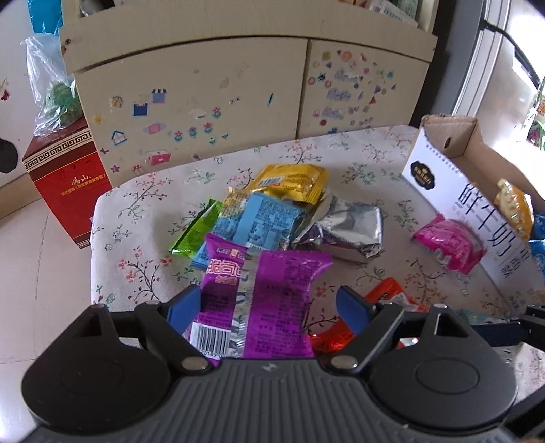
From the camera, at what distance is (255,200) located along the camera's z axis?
212 mm

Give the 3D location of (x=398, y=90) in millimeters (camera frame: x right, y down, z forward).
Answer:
(219, -235, 343)

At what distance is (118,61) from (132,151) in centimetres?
11.2

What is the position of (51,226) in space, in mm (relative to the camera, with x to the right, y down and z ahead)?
(-653, -7, 553)

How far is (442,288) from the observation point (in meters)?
0.193

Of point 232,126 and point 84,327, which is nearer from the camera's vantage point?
point 84,327

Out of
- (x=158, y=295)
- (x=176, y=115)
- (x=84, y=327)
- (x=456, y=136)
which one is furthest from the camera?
(x=456, y=136)

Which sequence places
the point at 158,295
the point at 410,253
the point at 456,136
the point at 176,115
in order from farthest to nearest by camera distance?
1. the point at 456,136
2. the point at 176,115
3. the point at 410,253
4. the point at 158,295

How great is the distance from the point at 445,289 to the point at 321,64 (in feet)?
0.963

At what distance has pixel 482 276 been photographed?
0.200 metres

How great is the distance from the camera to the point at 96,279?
18.9 centimetres

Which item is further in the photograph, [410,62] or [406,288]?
[410,62]

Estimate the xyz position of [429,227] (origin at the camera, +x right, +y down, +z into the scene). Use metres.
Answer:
(0.161, -0.001, 0.219)

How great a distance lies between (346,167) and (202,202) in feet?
0.593

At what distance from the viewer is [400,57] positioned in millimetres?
291

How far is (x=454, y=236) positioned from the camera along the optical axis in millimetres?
193

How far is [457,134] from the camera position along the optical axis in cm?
28.8

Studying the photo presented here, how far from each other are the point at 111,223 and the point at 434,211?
1.207ft

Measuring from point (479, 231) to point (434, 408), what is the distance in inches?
10.03

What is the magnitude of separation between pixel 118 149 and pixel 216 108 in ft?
0.410

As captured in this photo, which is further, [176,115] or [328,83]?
[328,83]

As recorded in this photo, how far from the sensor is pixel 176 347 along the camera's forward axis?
68 millimetres

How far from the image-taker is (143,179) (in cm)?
27.1
